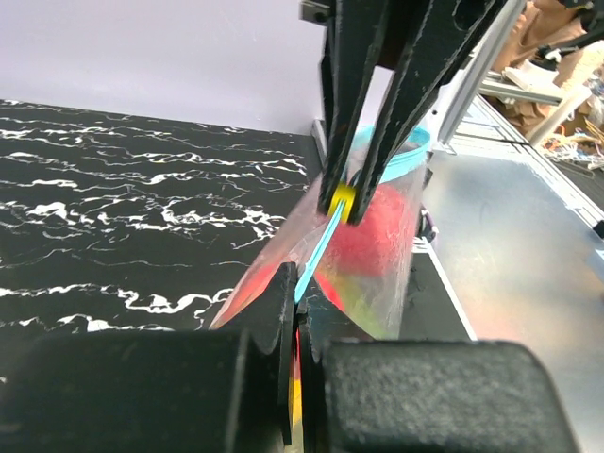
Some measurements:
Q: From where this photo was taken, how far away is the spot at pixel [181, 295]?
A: 16 inches.
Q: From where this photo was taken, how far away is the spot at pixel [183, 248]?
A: 18 inches.
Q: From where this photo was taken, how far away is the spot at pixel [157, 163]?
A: 22 inches.
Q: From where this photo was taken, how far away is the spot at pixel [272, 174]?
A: 24 inches.
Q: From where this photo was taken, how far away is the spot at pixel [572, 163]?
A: 102 inches.
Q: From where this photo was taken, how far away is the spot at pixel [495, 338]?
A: 18 inches.
